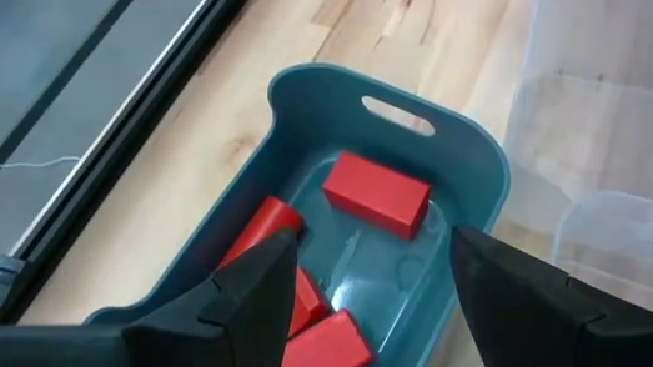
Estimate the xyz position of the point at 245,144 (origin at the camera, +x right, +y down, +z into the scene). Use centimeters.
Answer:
(-6.4, -3.1, 31.9)

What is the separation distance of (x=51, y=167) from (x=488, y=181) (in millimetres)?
1623

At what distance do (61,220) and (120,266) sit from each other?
5.8 centimetres

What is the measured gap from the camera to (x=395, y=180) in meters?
0.247

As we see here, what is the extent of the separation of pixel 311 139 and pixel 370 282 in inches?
4.04

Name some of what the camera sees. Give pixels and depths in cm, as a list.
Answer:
- teal tray [481,166]: 20.8 cm

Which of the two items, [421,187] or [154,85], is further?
[154,85]

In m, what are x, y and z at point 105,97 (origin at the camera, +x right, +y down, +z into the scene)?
(-0.837, -0.325, 1.536)

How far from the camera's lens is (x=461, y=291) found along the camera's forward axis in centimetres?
9.9

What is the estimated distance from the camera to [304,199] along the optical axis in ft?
0.928

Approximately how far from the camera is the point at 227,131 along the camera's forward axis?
32.6 centimetres

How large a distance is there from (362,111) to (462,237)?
0.522ft

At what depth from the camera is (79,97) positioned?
1.558m

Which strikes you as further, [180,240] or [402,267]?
[180,240]

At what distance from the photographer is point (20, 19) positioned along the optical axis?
5.981 ft

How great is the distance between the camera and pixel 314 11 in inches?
14.32

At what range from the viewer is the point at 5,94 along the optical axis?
1635 mm

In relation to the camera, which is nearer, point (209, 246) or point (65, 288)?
point (209, 246)
